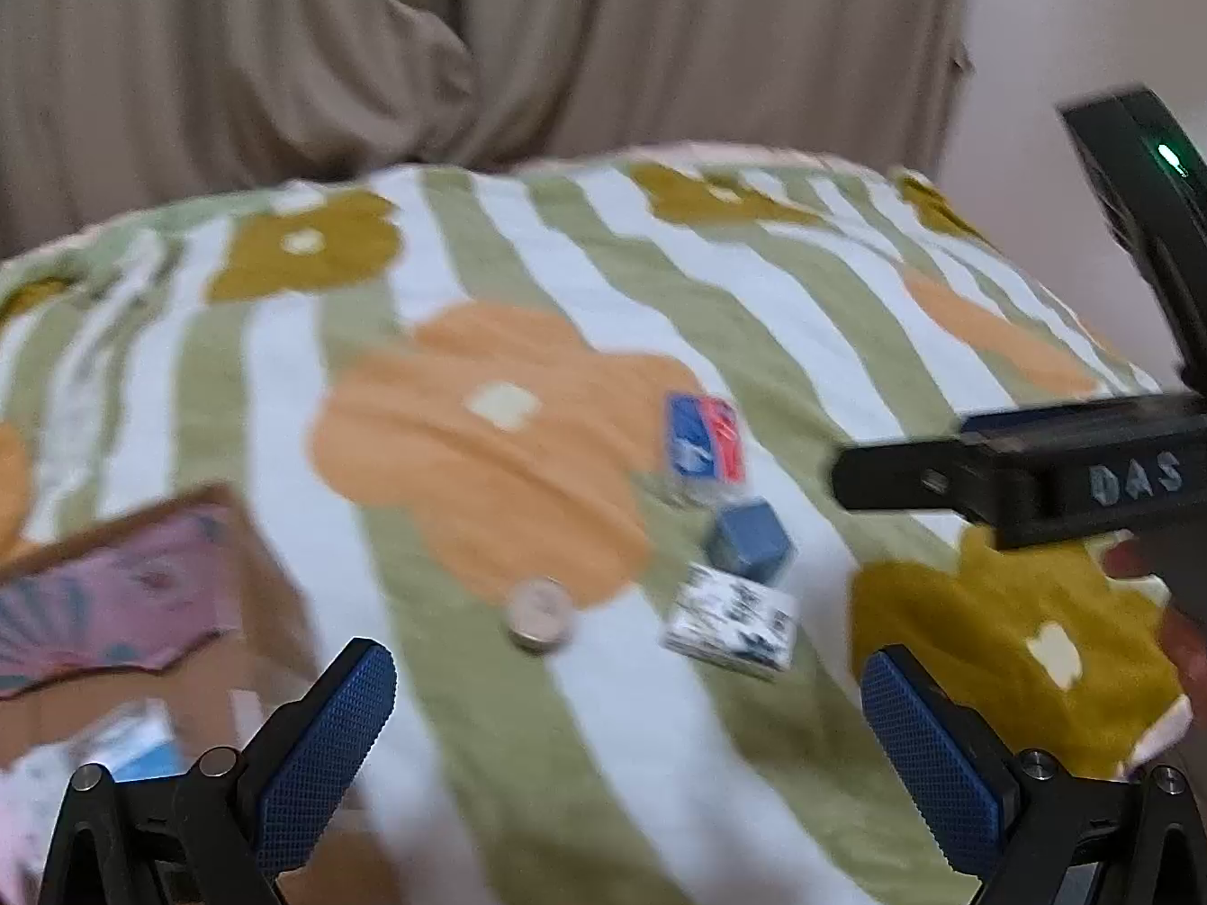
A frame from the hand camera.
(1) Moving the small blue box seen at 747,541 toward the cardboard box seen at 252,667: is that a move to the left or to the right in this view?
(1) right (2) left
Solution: (2)
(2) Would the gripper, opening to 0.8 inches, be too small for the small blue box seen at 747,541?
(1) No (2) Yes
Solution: (2)
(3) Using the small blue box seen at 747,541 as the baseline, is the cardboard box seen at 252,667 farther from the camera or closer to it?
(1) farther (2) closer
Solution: (2)
